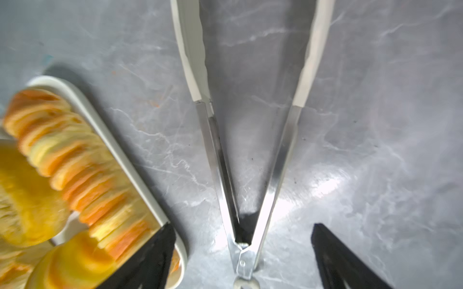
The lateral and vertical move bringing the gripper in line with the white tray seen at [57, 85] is 157 mm left and 63 mm up.
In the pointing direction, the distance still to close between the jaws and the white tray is 84 mm.
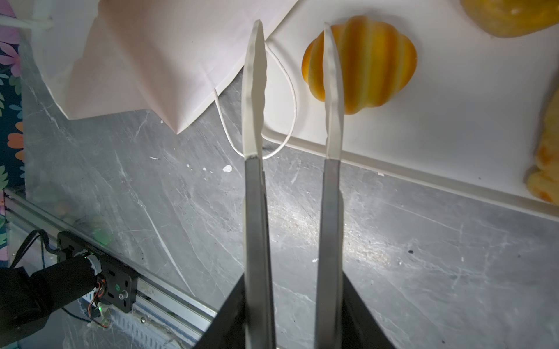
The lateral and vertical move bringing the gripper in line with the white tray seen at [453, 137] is 140 mm right and 34 mm up.
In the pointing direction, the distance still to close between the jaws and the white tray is 98 mm.
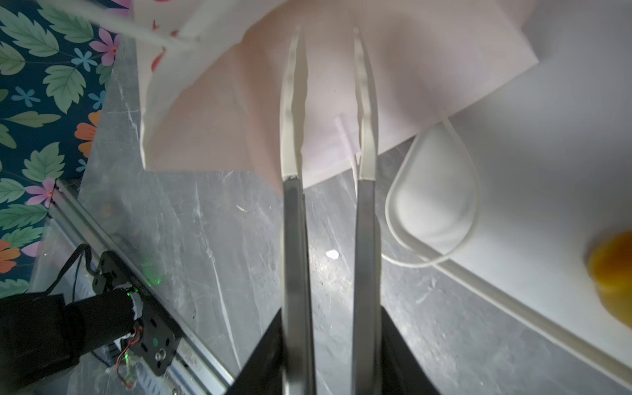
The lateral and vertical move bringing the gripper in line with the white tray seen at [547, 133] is 162 mm right and 49 mm up.
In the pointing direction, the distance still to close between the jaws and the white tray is 100 mm.
